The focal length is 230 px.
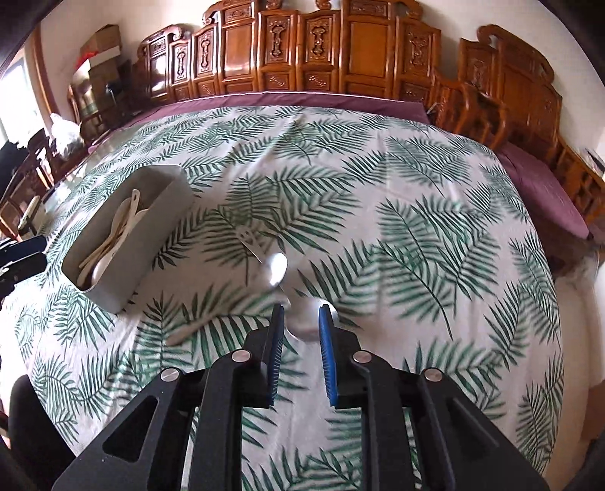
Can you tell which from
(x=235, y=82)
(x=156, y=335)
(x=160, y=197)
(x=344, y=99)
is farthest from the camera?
(x=235, y=82)

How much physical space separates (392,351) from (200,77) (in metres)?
1.622

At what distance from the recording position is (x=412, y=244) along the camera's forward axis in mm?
239

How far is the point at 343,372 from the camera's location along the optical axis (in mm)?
74

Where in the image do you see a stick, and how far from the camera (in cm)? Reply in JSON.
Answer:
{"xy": [189, 332], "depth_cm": 19.2}

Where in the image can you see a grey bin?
[129, 230]

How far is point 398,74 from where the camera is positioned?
77.4 centimetres

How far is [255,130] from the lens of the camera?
42.9 centimetres

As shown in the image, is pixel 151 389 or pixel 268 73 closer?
pixel 151 389

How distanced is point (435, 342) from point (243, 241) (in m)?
0.220

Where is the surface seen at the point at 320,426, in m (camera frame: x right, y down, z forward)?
(0.015, 0.132, 0.143)

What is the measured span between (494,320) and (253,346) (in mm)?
243

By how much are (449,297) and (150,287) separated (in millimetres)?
320

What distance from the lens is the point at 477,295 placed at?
0.642 feet

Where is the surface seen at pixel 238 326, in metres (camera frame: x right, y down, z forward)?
(-0.056, 0.064, 0.197)

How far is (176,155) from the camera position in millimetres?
401

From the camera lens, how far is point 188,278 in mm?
227

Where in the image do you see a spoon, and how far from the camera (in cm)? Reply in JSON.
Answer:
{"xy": [276, 268], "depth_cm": 23.0}

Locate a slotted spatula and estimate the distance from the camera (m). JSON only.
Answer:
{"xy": [248, 242], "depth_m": 0.249}

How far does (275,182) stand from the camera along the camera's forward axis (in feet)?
1.028

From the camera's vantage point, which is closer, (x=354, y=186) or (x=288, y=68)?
(x=354, y=186)
